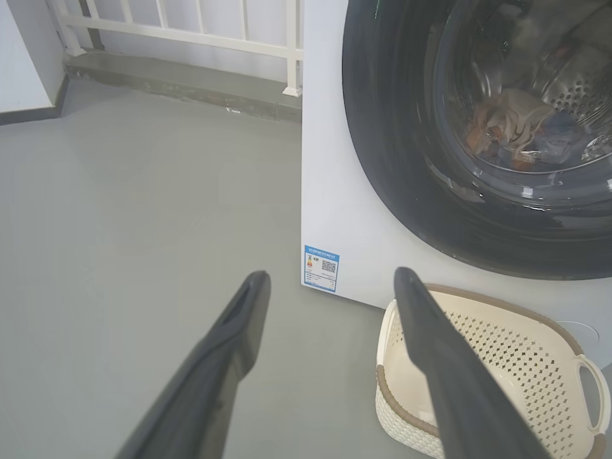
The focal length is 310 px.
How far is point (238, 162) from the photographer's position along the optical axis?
3.252 ft

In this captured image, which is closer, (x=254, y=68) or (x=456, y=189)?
(x=456, y=189)

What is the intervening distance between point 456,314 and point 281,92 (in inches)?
39.32

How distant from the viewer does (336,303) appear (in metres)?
0.614

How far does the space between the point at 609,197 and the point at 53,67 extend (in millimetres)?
1628

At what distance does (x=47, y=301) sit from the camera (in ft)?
2.046

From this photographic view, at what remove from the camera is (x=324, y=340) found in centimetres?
55.6

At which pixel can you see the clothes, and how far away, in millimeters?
[520, 128], 404 millimeters

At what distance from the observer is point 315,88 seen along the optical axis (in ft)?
1.198

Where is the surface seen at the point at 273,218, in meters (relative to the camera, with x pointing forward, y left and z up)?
(0.798, 0.080, 0.028)

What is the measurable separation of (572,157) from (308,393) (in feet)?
1.716

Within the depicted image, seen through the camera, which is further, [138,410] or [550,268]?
[138,410]

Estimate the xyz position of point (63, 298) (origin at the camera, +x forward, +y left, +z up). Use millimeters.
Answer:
(627, 457, -129)

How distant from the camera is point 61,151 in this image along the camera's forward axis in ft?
3.379

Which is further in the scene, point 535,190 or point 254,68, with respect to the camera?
point 254,68

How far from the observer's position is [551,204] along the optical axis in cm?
35.2

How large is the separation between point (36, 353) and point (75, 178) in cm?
54.5

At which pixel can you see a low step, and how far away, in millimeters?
[187,95], 1243 millimeters

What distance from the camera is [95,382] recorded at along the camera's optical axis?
51.1 centimetres
